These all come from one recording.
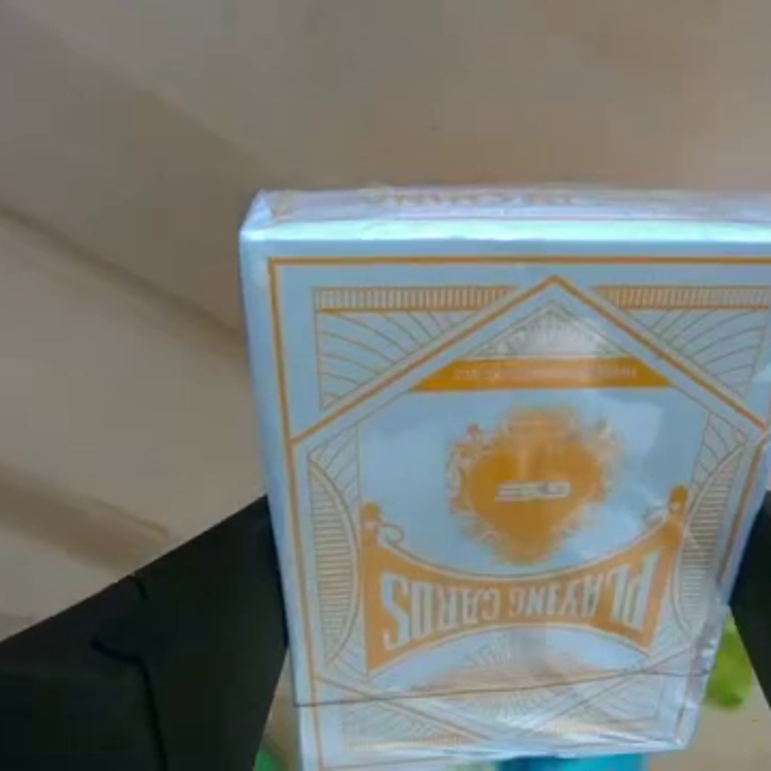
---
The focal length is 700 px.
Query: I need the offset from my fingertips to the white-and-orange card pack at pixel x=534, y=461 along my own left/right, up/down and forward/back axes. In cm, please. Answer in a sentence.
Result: The TCP reaches the white-and-orange card pack at pixel x=534, y=461 after a tool-frame translation of 0.0cm right, 1.9cm up and 2.0cm back.
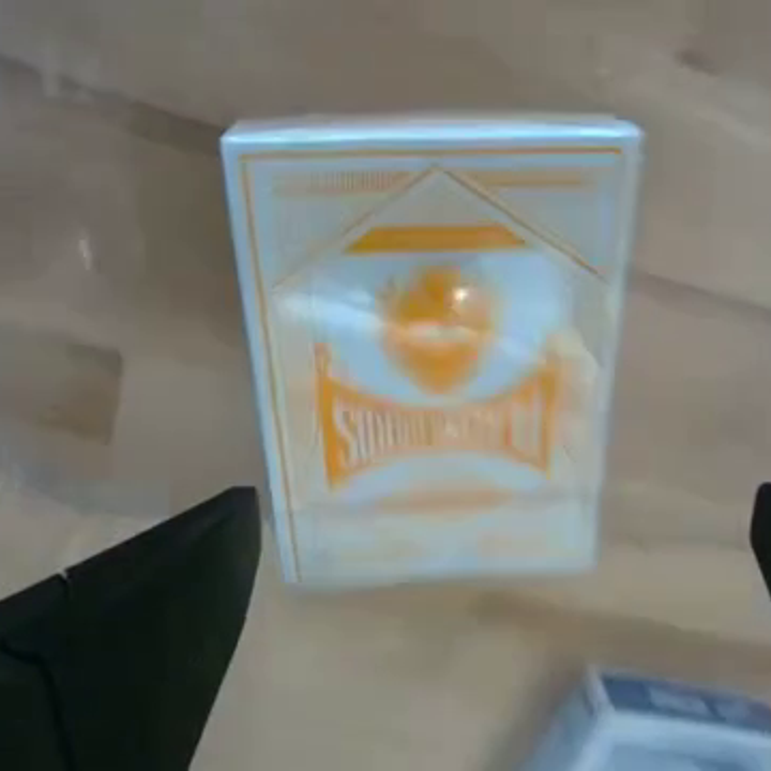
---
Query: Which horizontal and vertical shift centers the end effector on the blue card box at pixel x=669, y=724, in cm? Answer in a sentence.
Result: In its own frame, the gripper should go toward the blue card box at pixel x=669, y=724 by 5.1cm right and 9.7cm down.
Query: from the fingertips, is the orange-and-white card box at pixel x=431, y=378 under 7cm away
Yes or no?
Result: Yes
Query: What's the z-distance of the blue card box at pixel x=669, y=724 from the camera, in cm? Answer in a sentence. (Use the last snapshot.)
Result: From the look of it, the blue card box at pixel x=669, y=724 is 19.2cm from the camera.
